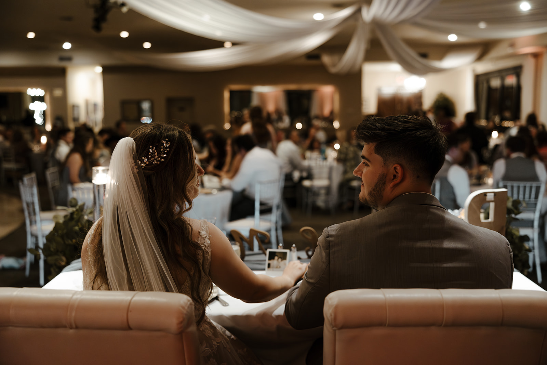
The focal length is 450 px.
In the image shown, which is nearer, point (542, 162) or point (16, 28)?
point (542, 162)

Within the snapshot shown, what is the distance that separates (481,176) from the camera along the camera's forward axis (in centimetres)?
505

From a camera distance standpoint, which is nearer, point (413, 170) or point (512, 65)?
point (413, 170)

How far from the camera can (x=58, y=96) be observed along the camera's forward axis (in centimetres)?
1388

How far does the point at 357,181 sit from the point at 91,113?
11630 millimetres

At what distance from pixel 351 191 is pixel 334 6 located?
3087mm

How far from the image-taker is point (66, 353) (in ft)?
3.46

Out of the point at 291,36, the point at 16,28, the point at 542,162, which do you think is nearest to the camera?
the point at 542,162

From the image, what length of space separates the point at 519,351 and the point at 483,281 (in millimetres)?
211

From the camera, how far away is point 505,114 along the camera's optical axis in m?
10.7

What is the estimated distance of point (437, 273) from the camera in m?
1.20

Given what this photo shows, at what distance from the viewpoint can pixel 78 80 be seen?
14477 millimetres

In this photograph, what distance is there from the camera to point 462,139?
4352 millimetres

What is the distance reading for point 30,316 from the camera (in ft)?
3.39

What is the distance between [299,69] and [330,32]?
7.64 m

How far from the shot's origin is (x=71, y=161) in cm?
494

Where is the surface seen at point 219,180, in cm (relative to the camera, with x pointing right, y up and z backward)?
(-61, 2, -505)

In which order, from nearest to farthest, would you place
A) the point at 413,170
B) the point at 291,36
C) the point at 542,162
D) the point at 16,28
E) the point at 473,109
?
the point at 413,170 < the point at 542,162 < the point at 291,36 < the point at 16,28 < the point at 473,109

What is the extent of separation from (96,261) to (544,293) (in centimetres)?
125

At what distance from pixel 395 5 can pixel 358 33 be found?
1576 millimetres

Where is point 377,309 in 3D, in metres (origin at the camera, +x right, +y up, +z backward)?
(0.23, -0.28, -1.00)

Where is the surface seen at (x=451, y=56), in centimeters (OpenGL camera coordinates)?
(454, 321, -1139)
